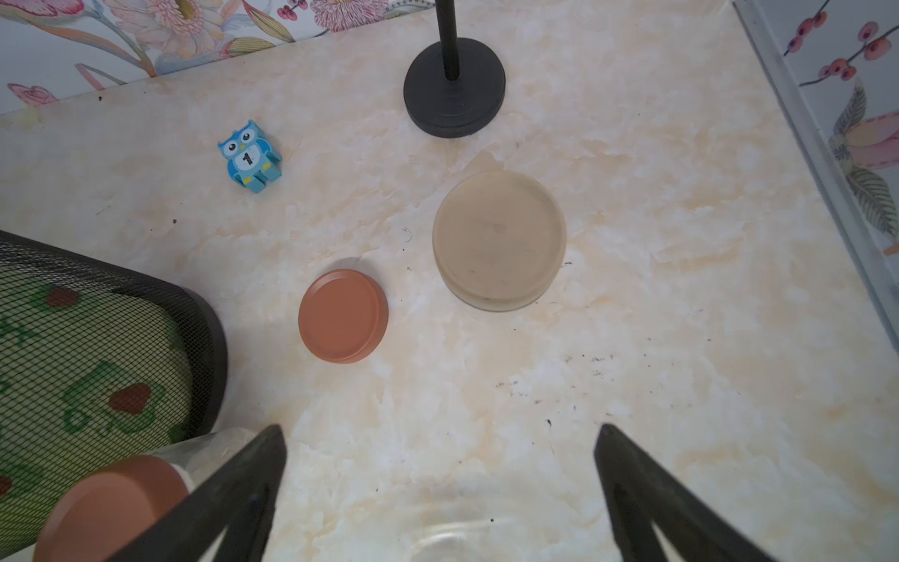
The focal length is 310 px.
To aim the arm at the blue owl block located at <250, 156>, jog it 211 millimeters left and 37 millimeters up.
The remaining forward travel before the fingers are even with the blue owl block located at <250, 156> is 297 millimeters.
